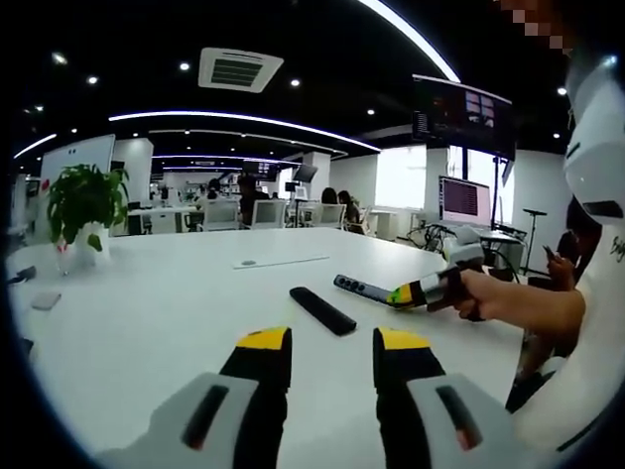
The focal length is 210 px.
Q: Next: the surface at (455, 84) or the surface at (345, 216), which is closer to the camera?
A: the surface at (455, 84)
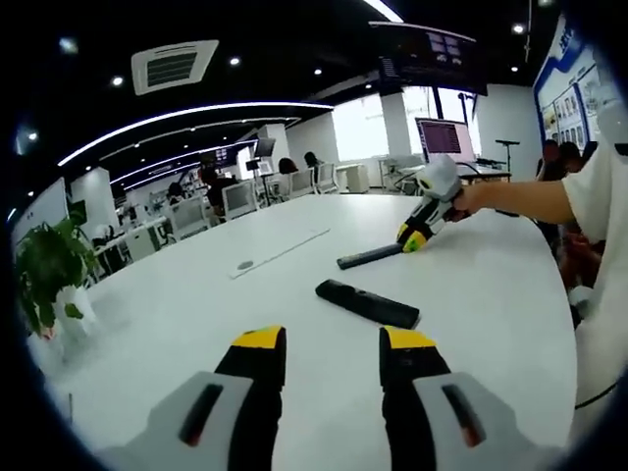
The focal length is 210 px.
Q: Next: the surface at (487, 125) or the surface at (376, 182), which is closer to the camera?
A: the surface at (487, 125)
